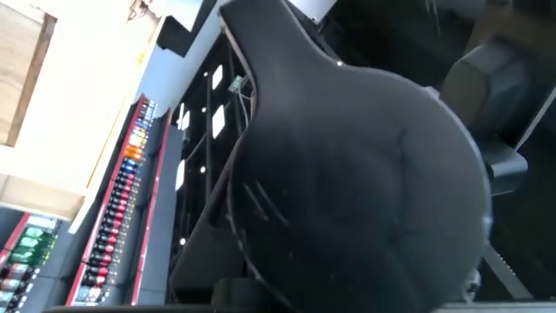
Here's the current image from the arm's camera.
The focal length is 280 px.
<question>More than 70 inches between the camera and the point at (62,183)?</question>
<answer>no</answer>
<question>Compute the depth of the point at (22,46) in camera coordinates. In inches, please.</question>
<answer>approximately 19.4 inches</answer>
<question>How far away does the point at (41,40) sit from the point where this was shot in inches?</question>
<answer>approximately 19.6 inches</answer>
